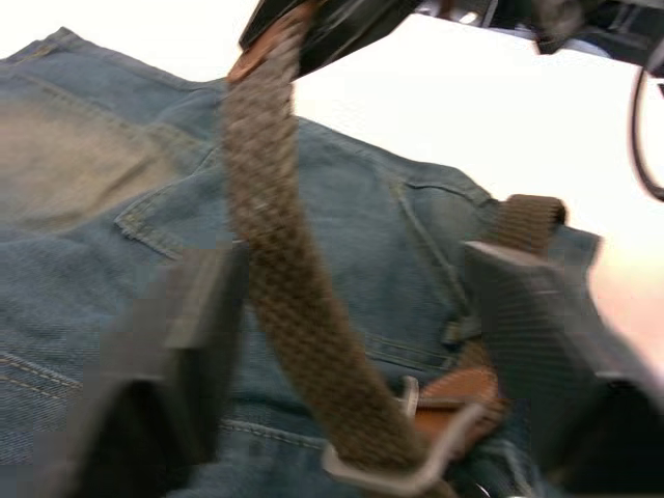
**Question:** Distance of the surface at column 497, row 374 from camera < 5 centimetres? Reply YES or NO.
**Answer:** NO

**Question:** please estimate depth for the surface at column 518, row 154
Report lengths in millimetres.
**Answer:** 356

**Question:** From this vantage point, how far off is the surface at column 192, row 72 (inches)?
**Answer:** 15.9

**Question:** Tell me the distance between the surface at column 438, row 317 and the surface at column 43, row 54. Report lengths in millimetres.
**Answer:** 426

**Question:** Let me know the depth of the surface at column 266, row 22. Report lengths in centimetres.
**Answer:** 10.7

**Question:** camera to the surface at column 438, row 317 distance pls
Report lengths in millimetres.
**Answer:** 218

